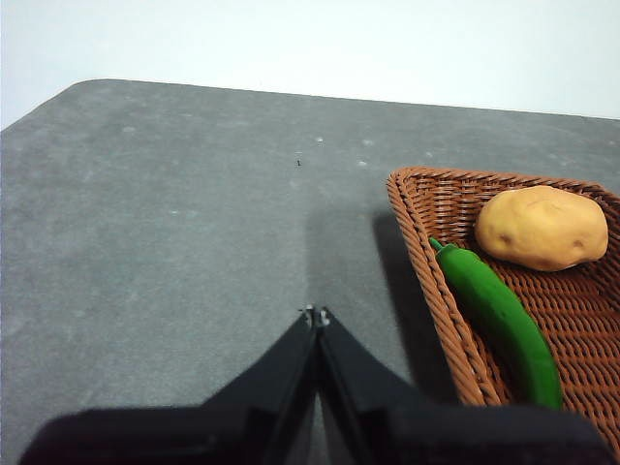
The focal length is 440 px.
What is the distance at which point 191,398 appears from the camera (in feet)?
0.771

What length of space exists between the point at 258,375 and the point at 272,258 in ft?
0.845

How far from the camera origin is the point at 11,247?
326 mm

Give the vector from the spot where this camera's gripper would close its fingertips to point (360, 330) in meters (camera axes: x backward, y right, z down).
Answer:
(-0.156, 0.029, 0.037)

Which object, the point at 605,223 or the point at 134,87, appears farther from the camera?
the point at 134,87

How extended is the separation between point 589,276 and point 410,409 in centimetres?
34.7

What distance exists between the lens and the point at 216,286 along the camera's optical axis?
1.022 feet

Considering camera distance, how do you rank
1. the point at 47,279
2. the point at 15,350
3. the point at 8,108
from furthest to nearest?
the point at 8,108
the point at 47,279
the point at 15,350

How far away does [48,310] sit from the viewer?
27.7cm

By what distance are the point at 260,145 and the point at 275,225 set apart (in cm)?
18.0

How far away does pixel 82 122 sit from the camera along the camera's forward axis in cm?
54.0

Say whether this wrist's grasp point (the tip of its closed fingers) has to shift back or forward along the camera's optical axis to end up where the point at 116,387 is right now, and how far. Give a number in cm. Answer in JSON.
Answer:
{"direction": "forward", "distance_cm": 10.4}

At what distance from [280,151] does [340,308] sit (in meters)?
0.274

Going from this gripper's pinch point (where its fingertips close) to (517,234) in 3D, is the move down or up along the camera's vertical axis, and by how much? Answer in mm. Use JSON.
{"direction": "up", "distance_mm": 26}

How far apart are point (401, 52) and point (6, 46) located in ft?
2.003

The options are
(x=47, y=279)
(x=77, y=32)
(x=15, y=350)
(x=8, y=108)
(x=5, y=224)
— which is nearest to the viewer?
(x=15, y=350)

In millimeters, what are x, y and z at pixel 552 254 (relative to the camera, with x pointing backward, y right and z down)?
(-316, 168, 15)

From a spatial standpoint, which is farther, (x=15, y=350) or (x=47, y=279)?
(x=47, y=279)

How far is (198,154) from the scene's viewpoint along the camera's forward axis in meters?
0.495

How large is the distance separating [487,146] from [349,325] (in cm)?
42.3

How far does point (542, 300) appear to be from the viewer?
0.316m

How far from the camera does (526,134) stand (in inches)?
26.44

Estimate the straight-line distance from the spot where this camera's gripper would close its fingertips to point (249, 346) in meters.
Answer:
0.148

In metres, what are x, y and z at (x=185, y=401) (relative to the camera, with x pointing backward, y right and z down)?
(-0.233, -0.070, 0.089)

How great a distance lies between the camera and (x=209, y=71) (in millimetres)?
708

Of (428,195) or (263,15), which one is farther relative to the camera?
(263,15)

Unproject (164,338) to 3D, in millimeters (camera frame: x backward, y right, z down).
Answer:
(-267, -93, 64)
